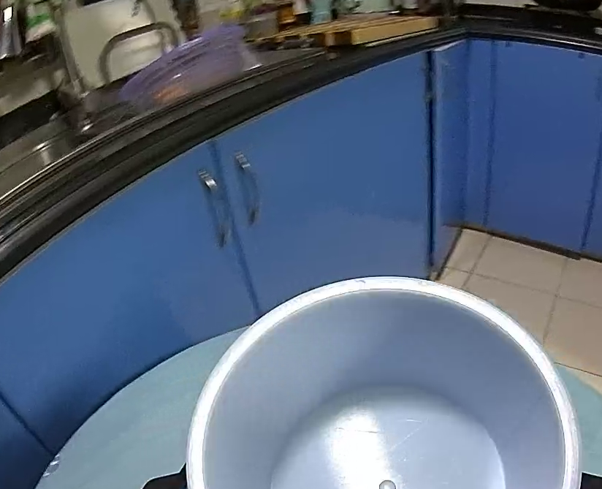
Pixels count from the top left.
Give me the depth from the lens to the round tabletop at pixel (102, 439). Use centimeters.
about 37.5 centimeters
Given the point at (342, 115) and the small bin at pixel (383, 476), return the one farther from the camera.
the point at (342, 115)
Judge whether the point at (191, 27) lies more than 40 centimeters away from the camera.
yes
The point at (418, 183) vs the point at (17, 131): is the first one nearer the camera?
no
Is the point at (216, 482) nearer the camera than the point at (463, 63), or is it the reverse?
the point at (216, 482)
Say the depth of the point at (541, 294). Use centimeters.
about 129.3 centimeters
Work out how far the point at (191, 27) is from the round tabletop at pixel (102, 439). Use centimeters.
about 97.4 centimeters
